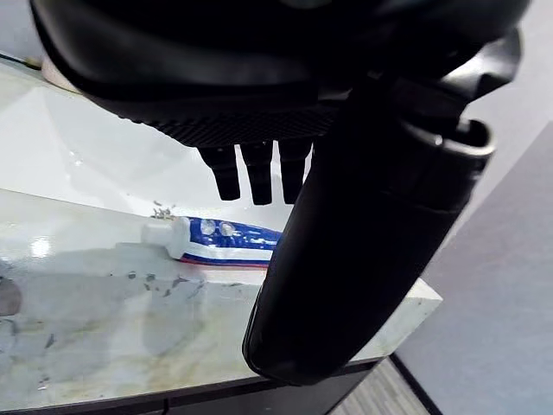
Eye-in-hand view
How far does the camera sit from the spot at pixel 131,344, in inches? 8.8
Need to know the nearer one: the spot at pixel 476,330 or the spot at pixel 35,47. spot at pixel 35,47
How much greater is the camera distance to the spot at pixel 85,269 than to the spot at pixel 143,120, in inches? 4.4
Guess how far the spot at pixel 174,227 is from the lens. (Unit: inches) 8.4
